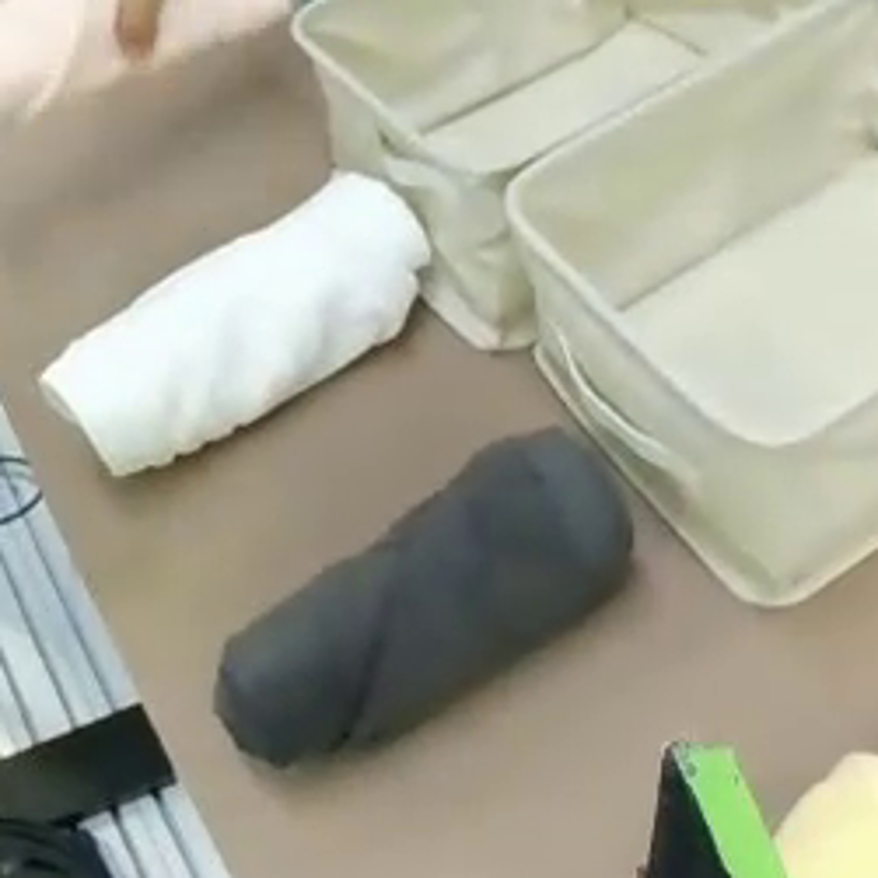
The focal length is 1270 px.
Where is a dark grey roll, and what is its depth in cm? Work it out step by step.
Position in the image: (498, 568)
Edges: (243, 751), (610, 477)
Apparent size = √((610 − 243)² + (751 − 477)²) = 458 px
Real size ≈ 21.3 cm
Depth = focal length × real size / apparent size = 1270 × 21.3 / 458 = 59.1 cm
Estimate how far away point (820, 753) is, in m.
0.541
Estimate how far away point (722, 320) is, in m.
0.702
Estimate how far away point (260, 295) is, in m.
0.712
